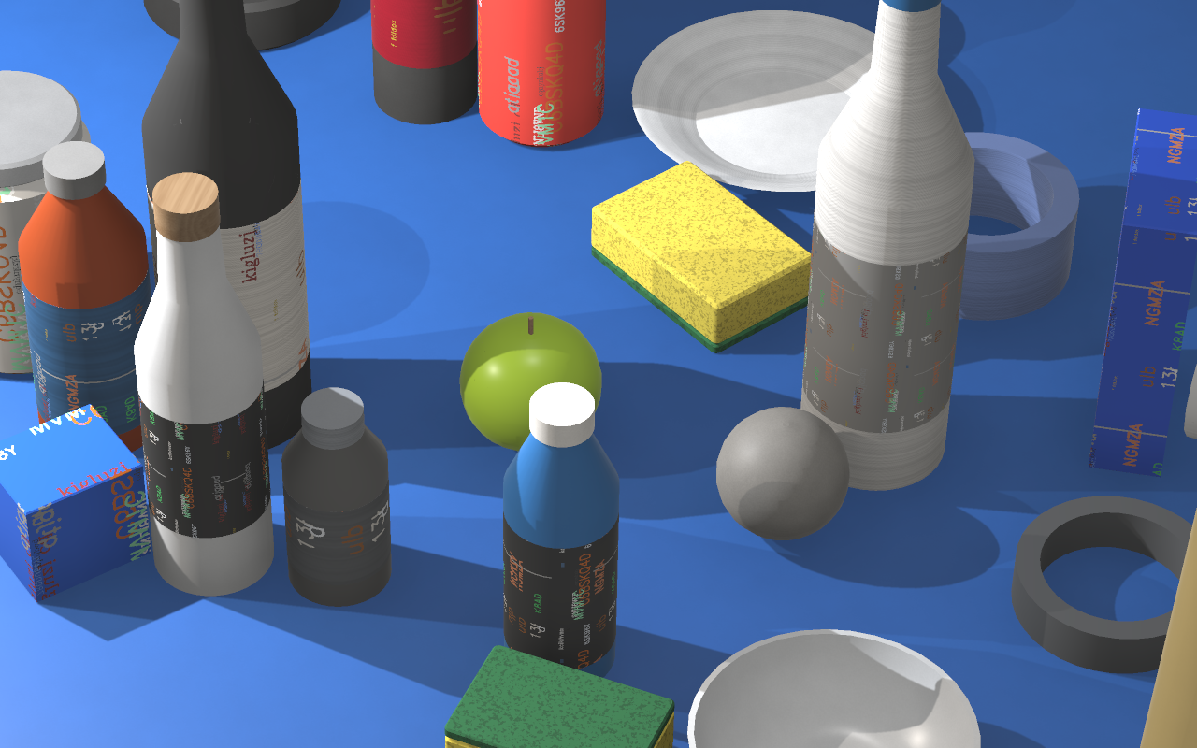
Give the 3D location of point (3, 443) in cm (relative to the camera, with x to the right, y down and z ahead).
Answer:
(-29.2, 3.4, 177.3)

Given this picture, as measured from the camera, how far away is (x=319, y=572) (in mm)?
1763

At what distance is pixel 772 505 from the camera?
177.6 centimetres

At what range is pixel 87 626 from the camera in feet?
5.790

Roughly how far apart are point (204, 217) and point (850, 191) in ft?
1.022

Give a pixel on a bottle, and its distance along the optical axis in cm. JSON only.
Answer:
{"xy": [337, 502], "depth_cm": 173.1}

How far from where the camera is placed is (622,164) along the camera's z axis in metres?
2.043

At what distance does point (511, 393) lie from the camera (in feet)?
5.966

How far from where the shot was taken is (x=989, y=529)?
1825mm

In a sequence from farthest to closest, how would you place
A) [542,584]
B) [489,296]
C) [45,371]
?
[489,296] → [45,371] → [542,584]

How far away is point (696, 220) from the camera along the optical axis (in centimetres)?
195.2

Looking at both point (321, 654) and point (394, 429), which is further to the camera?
point (394, 429)

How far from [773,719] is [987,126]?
49.4cm

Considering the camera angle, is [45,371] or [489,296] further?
[489,296]

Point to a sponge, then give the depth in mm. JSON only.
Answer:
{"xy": [701, 256], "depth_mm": 1929}

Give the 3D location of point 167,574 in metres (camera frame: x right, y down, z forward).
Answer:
(-0.213, 0.099, 1.784)

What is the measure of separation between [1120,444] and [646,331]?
264 millimetres

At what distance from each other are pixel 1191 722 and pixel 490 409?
55.8 centimetres

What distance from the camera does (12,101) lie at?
6.061 ft
